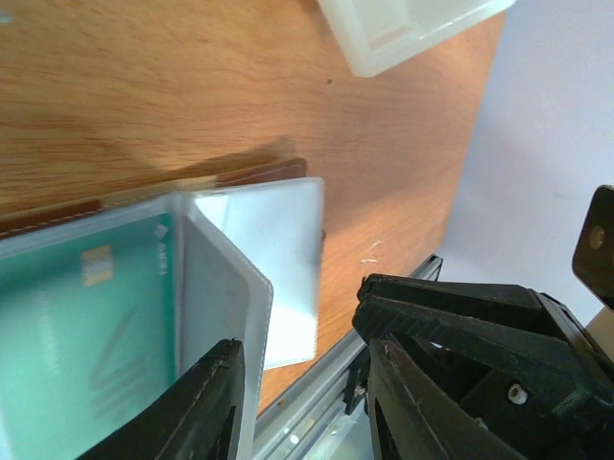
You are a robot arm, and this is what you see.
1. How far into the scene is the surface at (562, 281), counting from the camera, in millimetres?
620 millimetres.
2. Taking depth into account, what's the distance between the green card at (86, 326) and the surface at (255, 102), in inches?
4.0 inches.
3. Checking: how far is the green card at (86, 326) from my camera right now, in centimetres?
10.6 centimetres.
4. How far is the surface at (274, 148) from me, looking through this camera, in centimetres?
17.4 centimetres.
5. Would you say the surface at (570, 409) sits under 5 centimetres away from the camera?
Nope.
